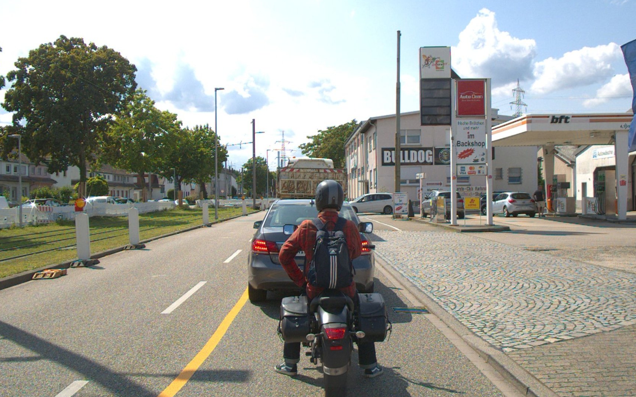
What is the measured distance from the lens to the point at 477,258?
13.7 metres

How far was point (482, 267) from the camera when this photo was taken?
12119 mm

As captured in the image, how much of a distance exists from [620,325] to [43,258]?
1378 cm

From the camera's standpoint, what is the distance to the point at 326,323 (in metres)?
4.61

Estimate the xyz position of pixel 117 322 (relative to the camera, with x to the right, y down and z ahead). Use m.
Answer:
(-2.47, 1.46, 7.42)

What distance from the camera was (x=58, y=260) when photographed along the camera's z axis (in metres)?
14.7

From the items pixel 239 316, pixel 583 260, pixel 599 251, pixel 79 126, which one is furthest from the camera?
pixel 79 126

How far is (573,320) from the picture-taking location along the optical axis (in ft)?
23.5

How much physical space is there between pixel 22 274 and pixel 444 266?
852 cm

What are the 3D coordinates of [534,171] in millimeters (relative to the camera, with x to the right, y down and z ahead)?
(21690, -2553, 59889)

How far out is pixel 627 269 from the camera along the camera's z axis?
36.4 feet

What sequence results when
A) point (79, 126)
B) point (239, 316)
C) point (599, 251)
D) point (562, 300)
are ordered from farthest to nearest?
point (79, 126), point (599, 251), point (562, 300), point (239, 316)

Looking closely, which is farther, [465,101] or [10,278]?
[465,101]

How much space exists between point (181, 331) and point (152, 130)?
51.6 meters

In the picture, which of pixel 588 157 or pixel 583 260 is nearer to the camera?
pixel 583 260

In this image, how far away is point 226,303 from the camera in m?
8.65

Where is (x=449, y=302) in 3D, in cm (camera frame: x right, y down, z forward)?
(188, 143, 858)

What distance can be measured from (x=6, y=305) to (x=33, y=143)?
3283cm

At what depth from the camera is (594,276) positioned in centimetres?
1028

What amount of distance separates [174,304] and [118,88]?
118 feet

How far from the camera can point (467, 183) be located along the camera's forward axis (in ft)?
164

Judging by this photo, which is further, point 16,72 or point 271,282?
point 16,72

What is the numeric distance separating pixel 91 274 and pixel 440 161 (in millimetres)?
40285
